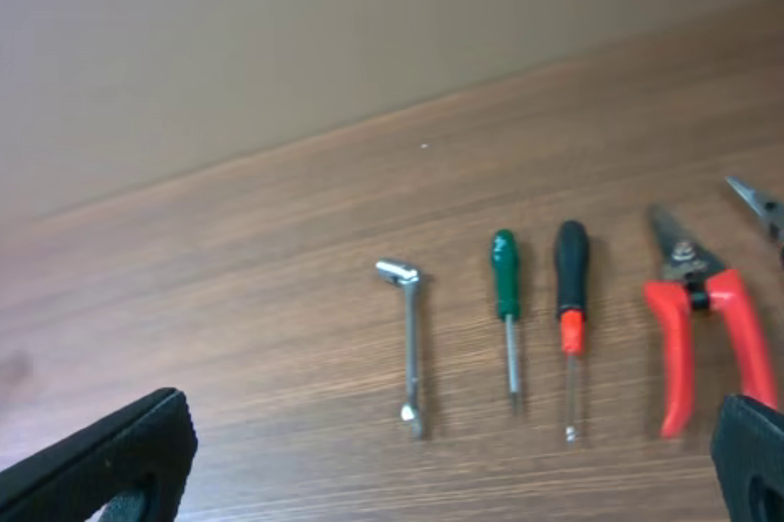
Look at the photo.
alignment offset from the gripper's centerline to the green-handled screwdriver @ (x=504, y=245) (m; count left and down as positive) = (-0.03, 0.09)
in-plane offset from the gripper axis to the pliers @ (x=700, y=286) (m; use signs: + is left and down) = (-0.13, 0.08)
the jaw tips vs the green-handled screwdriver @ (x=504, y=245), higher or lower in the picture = lower
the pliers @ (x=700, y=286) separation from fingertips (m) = 0.24
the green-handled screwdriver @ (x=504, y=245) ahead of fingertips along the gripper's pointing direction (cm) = 24
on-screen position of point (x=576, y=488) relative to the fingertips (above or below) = below
